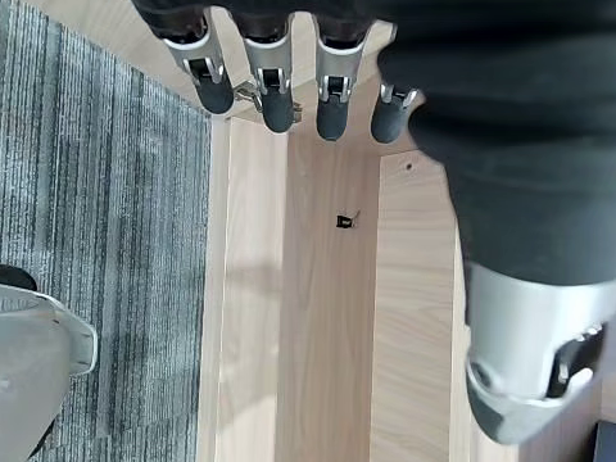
**Next, the distance between the surface at (370, 353) and the surface at (615, 14). Measure in cm.**
77.5 centimetres

**How big is the depth gap between the surface at (370, 353) and the surface at (10, 318) (cm)?**
56.0 centimetres

**Measure how far the surface at (385, 217) and the surface at (390, 195) are from each other. Measure in cm.**
4.2 centimetres

**camera to the surface at (385, 217) distance pls
Measure in cm.**
76.9 centimetres

**Is the surface at (209, 243) or is the surface at (390, 195) the farther one from the camera?**
the surface at (390, 195)

**Distance from the surface at (10, 318) to the surface at (538, 64) (cm)?**
25.2 centimetres

**Depth to the surface at (615, 14), please. Measure in cm.**
4.5 centimetres

